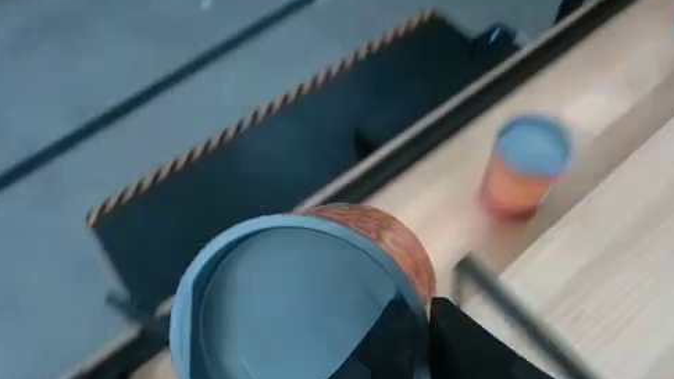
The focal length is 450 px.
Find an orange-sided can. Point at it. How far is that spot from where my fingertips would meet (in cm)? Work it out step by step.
Where the fingertips would meet: pixel (417, 317), depth: about 11.0 cm
Orange-sided can: pixel (532, 142), depth: about 38.5 cm
Forward = object depth - fingertip depth = 38.5 - 11.0 = 27.5 cm
Right of the fingertips: about 12.5 cm
Down from the fingertips: about -10.2 cm
Total distance = sqrt(forward^2 + right^2 + down^2) = sqrt(27.5^2 + 12.5^2 + (-10.2)^2) = 31.9 cm
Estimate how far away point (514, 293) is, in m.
0.365
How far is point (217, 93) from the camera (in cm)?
169.5
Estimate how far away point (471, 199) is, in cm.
45.4
